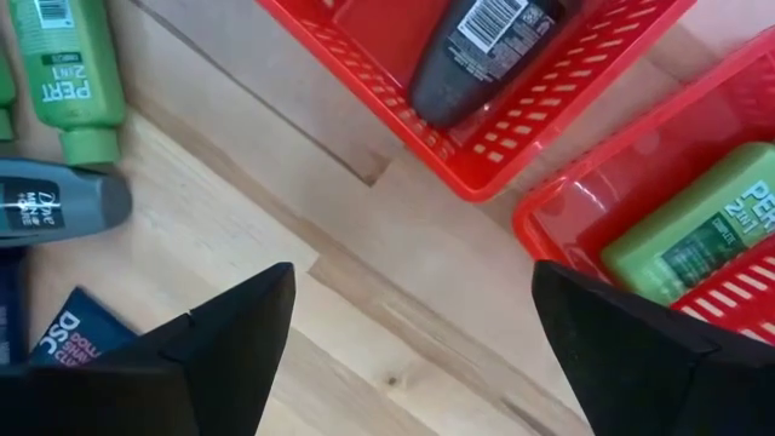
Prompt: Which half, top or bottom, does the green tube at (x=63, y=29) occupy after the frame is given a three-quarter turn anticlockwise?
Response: top

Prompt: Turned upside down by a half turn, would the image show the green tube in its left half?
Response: no

